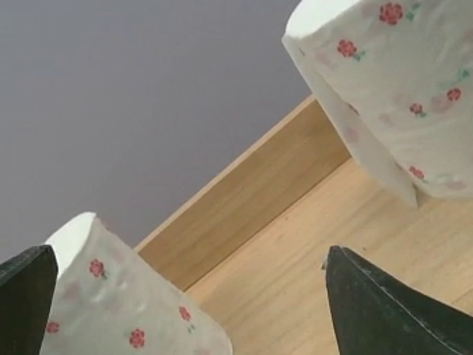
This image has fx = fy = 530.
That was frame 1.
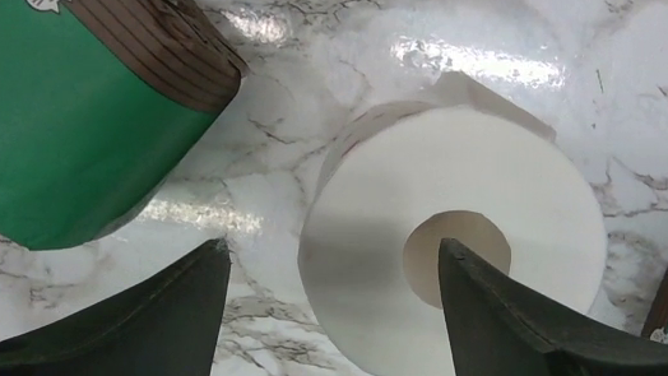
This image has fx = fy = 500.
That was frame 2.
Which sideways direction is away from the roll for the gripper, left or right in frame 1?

left

